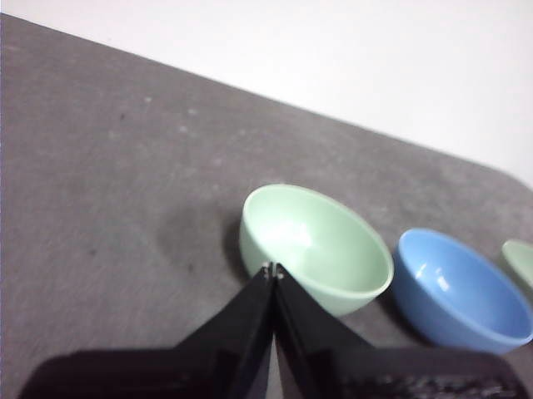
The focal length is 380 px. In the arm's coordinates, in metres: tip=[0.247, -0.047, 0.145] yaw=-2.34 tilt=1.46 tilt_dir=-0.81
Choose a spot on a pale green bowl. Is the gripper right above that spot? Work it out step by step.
Pale green bowl: at (296, 228)
Going straight down, the gripper lands: below the image
Offset right in the image ≈ 0.064 m
Offset up in the image ≈ 0.213 m
Image right, in the arm's axes = (cos(yaw), sin(yaw)) = (cos(-2.34), sin(-2.34)) = (-0.696, -0.718)
Image up, in the arm's axes = (-sin(yaw), cos(yaw)) = (0.718, -0.696)
Move = offset right × image right + offset up × image up = 0.064 × (-0.696, -0.718) + 0.213 × (0.718, -0.696) = (0.108, -0.194) m
Goal = tip + move = (0.247, -0.047) + (0.108, -0.194) = (0.355, -0.241) m
Distance to move = √(0.108² + (-0.194)²) = 0.222 m
Lined up (within 0.02 m)? 0.222 ≥ 0.02, so no
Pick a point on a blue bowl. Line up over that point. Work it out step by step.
Blue bowl: at (452, 294)
Going straight down, the gripper lands: below the image
Offset right in the image ≈ 0.249 m
Offset up in the image ≈ 0.208 m
Image right, in the arm's axes = (cos(yaw), sin(yaw)) = (cos(-2.34), sin(-2.34)) = (-0.696, -0.718)
Image up, in the arm's axes = (-sin(yaw), cos(yaw)) = (0.718, -0.696)
Move = offset right × image right + offset up × image up = 0.249 × (-0.696, -0.718) + 0.208 × (0.718, -0.696) = (-0.024, -0.324) m
Goal = tip + move = (0.247, -0.047) + (-0.024, -0.324) = (0.223, -0.371) m
Distance to move = √((-0.024)² + (-0.324)²) = 0.325 m
Lined up already (within 0.02 m)? 0.325 ≥ 0.02, so no
